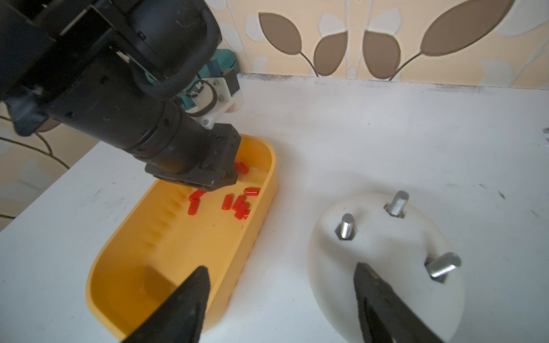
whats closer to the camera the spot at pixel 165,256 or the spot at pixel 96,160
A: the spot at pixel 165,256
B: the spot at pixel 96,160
A: the spot at pixel 165,256
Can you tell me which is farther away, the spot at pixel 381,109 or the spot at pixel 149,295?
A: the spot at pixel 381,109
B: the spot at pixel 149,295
A: the spot at pixel 381,109
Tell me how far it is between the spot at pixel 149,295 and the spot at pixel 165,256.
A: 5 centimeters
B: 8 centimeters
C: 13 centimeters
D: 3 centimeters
A: 5 centimeters
